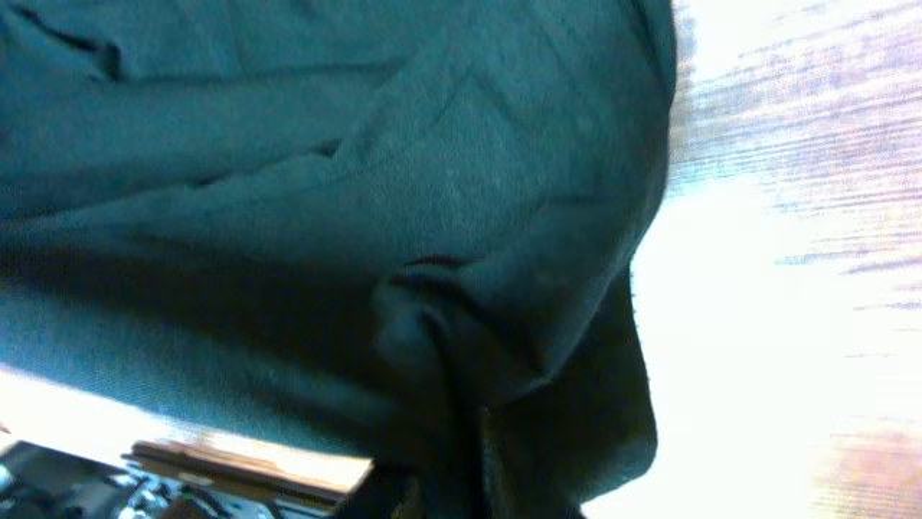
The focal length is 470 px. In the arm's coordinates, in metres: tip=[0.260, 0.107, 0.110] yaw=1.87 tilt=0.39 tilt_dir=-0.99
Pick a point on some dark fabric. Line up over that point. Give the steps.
Dark fabric: at (332, 193)
Where the gripper would land: (552, 233)
Offset right in the picture ≈ -0.094 m
Offset up in the picture ≈ 0.001 m
Picture right, in the arm's axes = (cos(yaw), sin(yaw)) = (cos(1.87), sin(1.87)) = (-0.295, 0.956)
Picture up, in the arm's axes = (-sin(yaw), cos(yaw)) = (-0.956, -0.295)
Move = offset right · picture right + offset up · picture up = -0.094 · (-0.295, 0.956) + 0.001 · (-0.956, -0.295) = (0.027, -0.090) m
Target = tip + move = (0.260, 0.107) + (0.027, -0.090) = (0.287, 0.017) m
Length of the move = √(0.027² + (-0.090)²) = 0.094 m
Lined up to begin with (within 0.02 m)? 0.094 ≥ 0.02, so no
